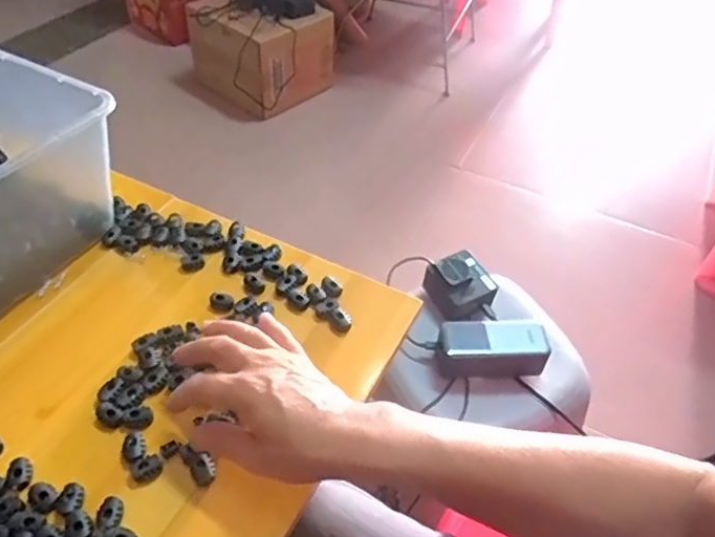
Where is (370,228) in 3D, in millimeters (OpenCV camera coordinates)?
(33, -103, 1502)

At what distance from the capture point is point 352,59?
1.783 m

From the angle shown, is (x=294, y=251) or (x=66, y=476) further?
(x=294, y=251)

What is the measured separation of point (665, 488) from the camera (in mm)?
345

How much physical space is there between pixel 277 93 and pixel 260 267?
109.6cm

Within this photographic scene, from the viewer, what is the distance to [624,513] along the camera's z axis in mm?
348

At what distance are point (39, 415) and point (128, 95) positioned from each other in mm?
1134

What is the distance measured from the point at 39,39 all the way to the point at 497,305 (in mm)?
1866

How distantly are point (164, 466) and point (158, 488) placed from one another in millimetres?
16

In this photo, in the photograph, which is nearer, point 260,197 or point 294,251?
point 294,251

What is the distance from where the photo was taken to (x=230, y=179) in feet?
4.882

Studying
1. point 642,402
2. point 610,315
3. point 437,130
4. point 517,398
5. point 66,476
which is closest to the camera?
point 66,476

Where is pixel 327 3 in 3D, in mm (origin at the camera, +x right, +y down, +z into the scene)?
(-86, -765, 1705)

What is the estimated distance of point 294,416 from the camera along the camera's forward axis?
1.273 ft

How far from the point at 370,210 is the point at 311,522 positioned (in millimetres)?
1096

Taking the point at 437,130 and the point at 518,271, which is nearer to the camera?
the point at 518,271

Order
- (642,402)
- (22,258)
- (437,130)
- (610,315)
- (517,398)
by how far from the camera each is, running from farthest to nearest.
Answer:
(437,130) > (610,315) > (642,402) > (517,398) > (22,258)

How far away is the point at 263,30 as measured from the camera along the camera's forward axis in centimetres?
145.6

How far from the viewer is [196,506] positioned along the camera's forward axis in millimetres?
423

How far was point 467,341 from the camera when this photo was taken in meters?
0.734

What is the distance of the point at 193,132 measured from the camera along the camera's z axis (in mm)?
1491

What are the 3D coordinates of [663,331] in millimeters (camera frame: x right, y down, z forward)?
(698, 145, 1350)

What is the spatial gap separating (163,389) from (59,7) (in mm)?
2042
